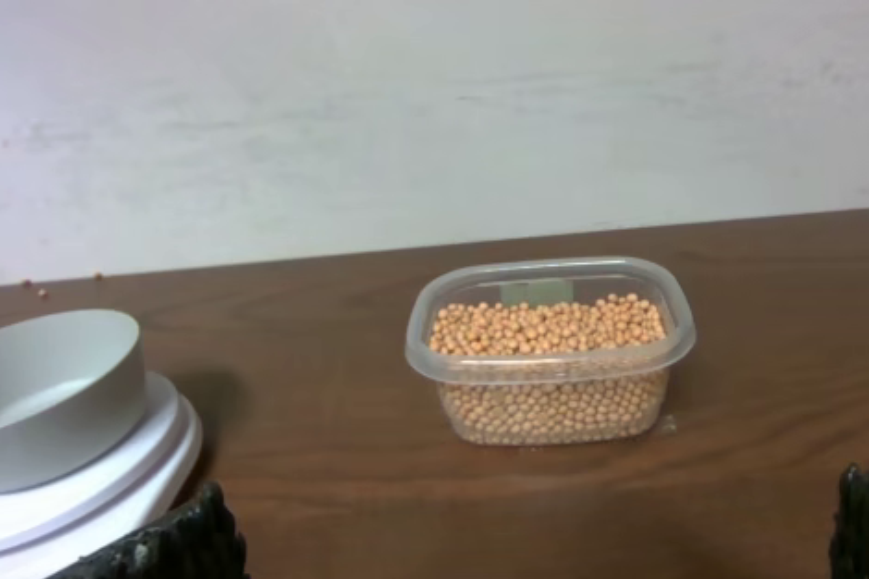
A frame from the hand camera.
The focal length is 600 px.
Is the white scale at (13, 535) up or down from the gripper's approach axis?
It's down.
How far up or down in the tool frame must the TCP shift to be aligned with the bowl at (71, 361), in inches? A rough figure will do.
Shift 4 inches down.
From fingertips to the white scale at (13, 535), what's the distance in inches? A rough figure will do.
approx 12 inches
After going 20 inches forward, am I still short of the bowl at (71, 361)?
no
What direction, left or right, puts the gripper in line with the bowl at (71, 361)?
Should be left.
